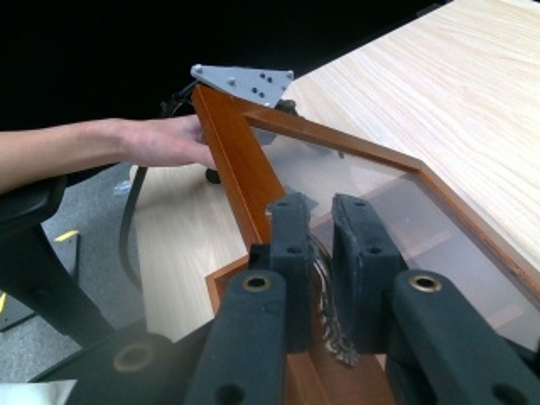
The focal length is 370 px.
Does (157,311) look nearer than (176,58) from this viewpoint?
Yes

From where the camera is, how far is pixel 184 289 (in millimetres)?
375

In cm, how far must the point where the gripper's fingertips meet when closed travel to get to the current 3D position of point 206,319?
26.4

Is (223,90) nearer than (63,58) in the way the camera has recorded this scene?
Yes

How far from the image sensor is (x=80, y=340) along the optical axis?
1.884ft

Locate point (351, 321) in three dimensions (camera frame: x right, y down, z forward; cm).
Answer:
(1.9, 2.7, 8.3)

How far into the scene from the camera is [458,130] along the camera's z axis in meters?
0.381

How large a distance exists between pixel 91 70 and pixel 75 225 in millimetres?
1248

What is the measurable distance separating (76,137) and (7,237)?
0.127 metres

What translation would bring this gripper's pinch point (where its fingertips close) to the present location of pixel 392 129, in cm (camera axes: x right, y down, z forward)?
(12.7, -9.1, 30.4)

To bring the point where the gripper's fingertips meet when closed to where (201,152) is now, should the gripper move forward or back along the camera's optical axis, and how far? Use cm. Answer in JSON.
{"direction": "forward", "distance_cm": 24.2}

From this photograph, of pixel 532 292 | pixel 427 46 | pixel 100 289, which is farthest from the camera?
pixel 100 289

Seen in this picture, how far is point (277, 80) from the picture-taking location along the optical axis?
1.091 ft

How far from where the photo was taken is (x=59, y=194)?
1.339 feet

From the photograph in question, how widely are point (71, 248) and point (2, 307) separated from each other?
32.5 cm

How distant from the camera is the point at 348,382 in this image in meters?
0.091

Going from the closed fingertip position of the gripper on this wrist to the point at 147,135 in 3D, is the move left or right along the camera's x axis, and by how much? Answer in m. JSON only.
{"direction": "left", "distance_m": 0.135}

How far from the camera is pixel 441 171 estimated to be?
1.173 ft

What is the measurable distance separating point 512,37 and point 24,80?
0.765 metres

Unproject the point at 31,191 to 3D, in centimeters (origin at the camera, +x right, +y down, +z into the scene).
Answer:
(-25.2, -1.2, 39.7)

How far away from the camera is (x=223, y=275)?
36.0 cm

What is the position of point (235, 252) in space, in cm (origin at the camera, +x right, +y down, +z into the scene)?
(-3.5, 5.2, 38.3)

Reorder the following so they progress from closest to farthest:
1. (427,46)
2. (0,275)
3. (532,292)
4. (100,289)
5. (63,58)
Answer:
(532,292) < (0,275) < (427,46) < (63,58) < (100,289)

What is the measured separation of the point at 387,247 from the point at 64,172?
1.359 ft

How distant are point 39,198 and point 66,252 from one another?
140.4cm

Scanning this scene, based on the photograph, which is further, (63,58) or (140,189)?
(63,58)

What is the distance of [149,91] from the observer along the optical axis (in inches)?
28.61
